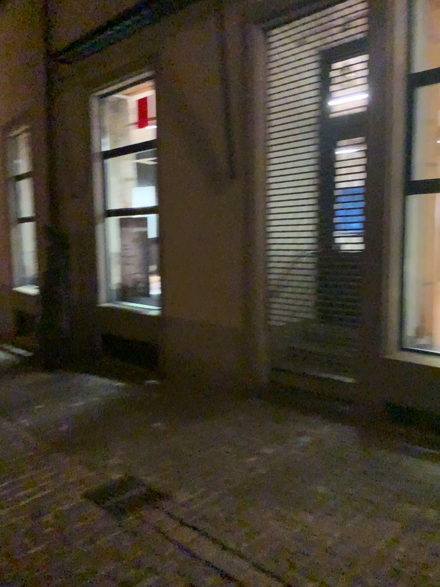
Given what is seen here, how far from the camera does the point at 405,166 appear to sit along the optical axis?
4.02 metres

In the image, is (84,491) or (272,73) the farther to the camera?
(272,73)

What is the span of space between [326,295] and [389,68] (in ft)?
6.64

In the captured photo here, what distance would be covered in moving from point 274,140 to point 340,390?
8.10 feet

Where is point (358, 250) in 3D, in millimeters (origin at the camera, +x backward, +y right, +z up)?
(-4435, 1242, 382)

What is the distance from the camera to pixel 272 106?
4.80 metres

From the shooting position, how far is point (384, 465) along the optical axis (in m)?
3.54

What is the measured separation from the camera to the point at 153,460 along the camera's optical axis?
153 inches

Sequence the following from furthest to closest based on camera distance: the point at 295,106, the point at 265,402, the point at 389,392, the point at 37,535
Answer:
the point at 265,402
the point at 295,106
the point at 389,392
the point at 37,535

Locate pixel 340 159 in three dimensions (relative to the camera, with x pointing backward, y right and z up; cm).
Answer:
(-449, 109, 121)

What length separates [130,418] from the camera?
190 inches

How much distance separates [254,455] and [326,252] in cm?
193

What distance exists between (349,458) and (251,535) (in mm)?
1172

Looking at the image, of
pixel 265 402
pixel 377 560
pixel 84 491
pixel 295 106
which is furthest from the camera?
pixel 265 402

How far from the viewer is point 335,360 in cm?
470

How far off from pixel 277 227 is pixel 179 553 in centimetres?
311

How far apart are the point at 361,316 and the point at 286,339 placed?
0.89 meters

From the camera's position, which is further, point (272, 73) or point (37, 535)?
point (272, 73)

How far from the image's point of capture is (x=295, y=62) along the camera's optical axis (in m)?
4.55

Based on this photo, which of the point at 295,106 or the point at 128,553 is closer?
the point at 128,553

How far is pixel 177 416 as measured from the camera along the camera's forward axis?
15.8 ft

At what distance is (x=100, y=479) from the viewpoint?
3.65 metres

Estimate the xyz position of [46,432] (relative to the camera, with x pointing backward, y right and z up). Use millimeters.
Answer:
(-4572, -1588, -1273)
